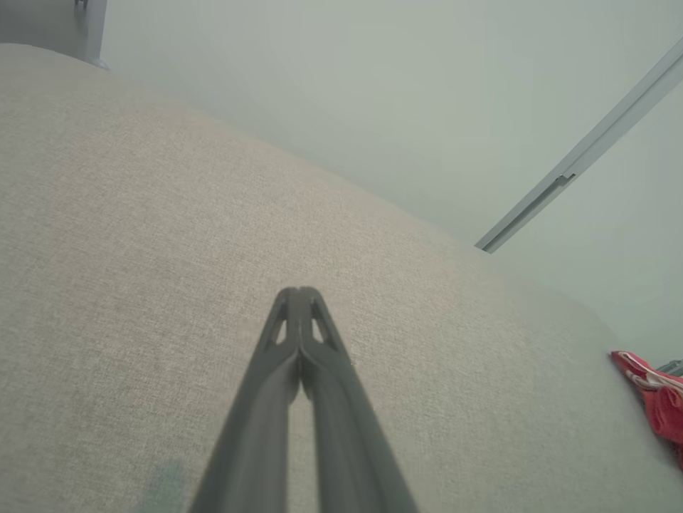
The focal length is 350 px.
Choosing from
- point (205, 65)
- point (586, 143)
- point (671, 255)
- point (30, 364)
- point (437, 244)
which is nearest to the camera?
point (30, 364)

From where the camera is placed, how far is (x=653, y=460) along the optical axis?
15.55 inches

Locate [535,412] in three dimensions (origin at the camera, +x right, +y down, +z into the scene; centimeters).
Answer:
(17.5, 14.2, 32.3)

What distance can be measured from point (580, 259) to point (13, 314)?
1.170 m

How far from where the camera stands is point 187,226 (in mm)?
255

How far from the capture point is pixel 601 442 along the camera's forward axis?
35.3 centimetres

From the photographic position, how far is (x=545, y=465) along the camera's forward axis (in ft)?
0.944

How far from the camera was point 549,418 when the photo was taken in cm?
33.0

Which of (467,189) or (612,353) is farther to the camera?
(467,189)

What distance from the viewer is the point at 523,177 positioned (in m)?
0.841

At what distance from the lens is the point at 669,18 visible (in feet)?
2.154

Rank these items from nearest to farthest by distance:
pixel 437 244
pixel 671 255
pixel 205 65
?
pixel 437 244 → pixel 205 65 → pixel 671 255

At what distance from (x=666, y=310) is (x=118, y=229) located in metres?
1.471

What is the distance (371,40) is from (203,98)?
0.349m

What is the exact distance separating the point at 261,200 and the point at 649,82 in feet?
2.757

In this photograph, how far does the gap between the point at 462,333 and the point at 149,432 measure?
11.10 inches

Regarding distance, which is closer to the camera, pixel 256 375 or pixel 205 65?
pixel 256 375

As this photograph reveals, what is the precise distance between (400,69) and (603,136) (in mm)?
465

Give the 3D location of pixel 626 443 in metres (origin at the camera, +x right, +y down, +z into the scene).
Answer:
(0.306, 0.201, 0.381)

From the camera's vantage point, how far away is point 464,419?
272mm

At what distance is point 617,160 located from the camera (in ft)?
2.701

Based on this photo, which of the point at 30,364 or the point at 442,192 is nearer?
the point at 30,364

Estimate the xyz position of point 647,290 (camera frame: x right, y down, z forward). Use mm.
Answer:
(892, 100, 1070)
